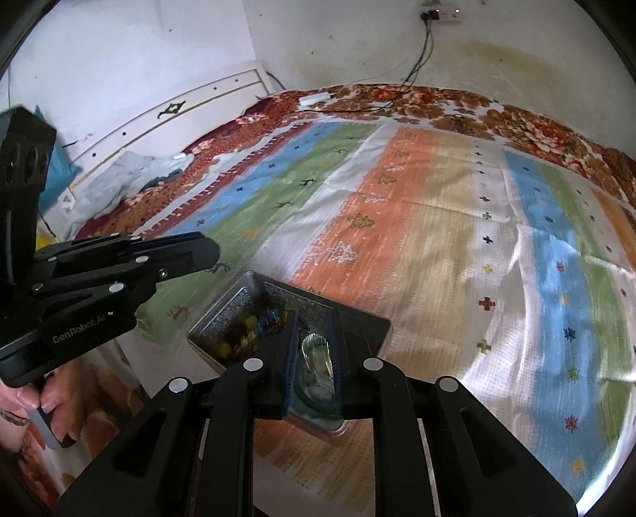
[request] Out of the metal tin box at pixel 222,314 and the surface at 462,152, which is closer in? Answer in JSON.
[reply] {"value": "metal tin box at pixel 222,314"}
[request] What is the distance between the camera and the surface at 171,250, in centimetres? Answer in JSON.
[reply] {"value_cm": 11.1}
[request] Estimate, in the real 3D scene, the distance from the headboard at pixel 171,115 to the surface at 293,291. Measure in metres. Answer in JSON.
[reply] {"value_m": 1.017}
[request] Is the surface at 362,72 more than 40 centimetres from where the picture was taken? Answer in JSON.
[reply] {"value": true}
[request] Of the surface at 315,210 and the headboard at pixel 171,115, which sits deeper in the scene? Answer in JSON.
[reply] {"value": "headboard at pixel 171,115"}
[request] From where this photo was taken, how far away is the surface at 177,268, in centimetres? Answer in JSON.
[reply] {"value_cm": 11.3}
